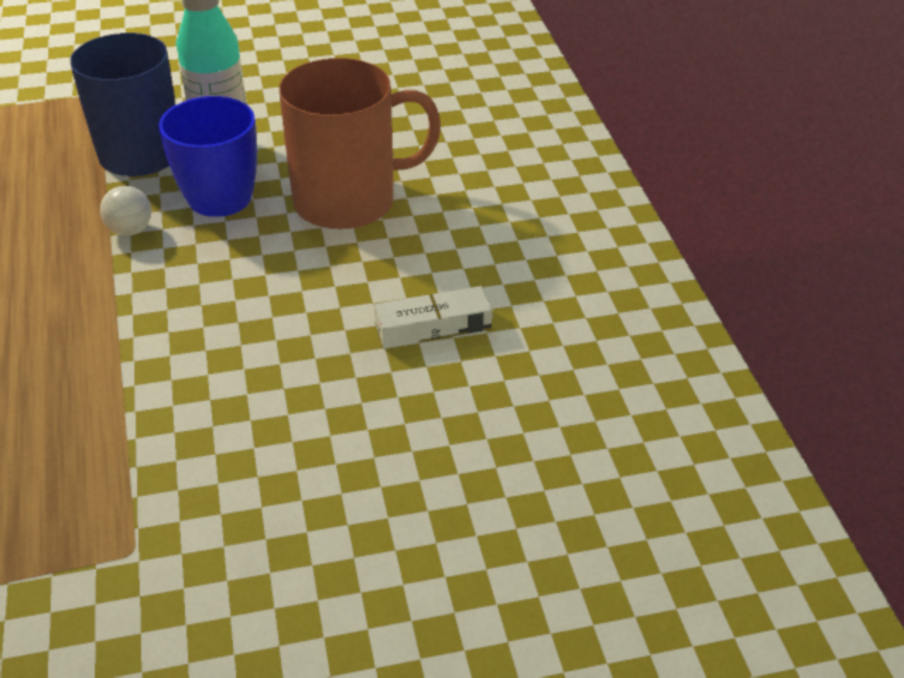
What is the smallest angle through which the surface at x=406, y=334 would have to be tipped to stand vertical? About 0°.
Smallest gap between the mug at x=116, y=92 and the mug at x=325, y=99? About 114 mm.
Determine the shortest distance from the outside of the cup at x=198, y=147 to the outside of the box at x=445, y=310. About 176 mm.
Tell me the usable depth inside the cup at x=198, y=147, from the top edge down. About 74 mm.
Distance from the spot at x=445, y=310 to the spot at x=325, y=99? About 234 mm.
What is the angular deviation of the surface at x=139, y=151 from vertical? About 3°.
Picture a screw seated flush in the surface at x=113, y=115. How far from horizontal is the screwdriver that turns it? About 2°.
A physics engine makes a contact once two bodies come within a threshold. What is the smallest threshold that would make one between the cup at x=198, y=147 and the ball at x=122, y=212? About 27 mm.
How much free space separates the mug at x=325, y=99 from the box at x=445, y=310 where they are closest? About 119 mm.
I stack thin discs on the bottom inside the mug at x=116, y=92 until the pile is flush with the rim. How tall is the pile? About 93 mm.
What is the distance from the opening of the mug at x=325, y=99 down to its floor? About 104 mm.
